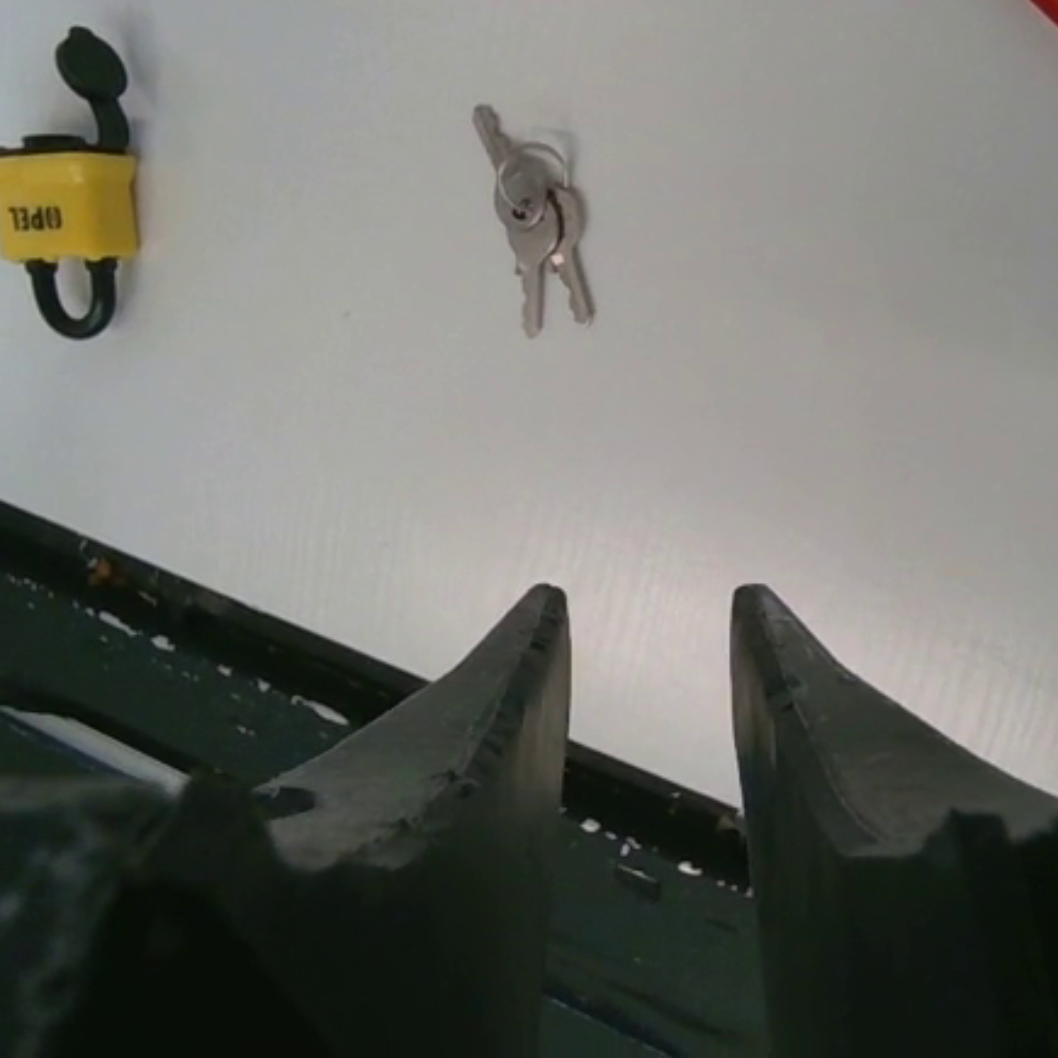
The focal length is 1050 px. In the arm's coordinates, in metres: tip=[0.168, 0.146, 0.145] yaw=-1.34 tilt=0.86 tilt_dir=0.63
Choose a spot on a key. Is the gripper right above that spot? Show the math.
Key: pixel (567, 200)
Where the gripper would land: (869, 489)
Offset right in the image ~ -0.085 m
Offset up in the image ~ 0.079 m
Image right, in the arm's axes = (cos(yaw), sin(yaw)) = (cos(-1.34), sin(-1.34)) = (0.229, -0.973)
Image up, in the arm's axes = (-sin(yaw), cos(yaw)) = (0.973, 0.229)
Move = offset right * image right + offset up * image up = -0.085 * (0.229, -0.973) + 0.079 * (0.973, 0.229) = (0.057, 0.101) m
New position = tip + move = (0.168, 0.146) + (0.057, 0.101) = (0.225, 0.247) m
Distance to move = sqrt(0.057**2 + 0.101**2) = 0.116 m
Lined up (within 0.02 m)? 0.116 >= 0.02, so no
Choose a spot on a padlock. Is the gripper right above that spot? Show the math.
Padlock: pixel (59, 181)
Where the gripper would land: (869, 489)
Offset right in the image ~ -0.260 m
Offset up in the image ~ 0.095 m
Image right, in the arm's axes = (cos(yaw), sin(yaw)) = (cos(-1.34), sin(-1.34)) = (0.229, -0.973)
Image up, in the arm's axes = (-sin(yaw), cos(yaw)) = (0.973, 0.229)
Move = offset right * image right + offset up * image up = -0.260 * (0.229, -0.973) + 0.095 * (0.973, 0.229) = (0.033, 0.275) m
New position = tip + move = (0.168, 0.146) + (0.033, 0.275) = (0.201, 0.421) m
Distance to move = sqrt(0.033**2 + 0.275**2) = 0.277 m
Lined up (within 0.02 m)? 0.277 >= 0.02, so no
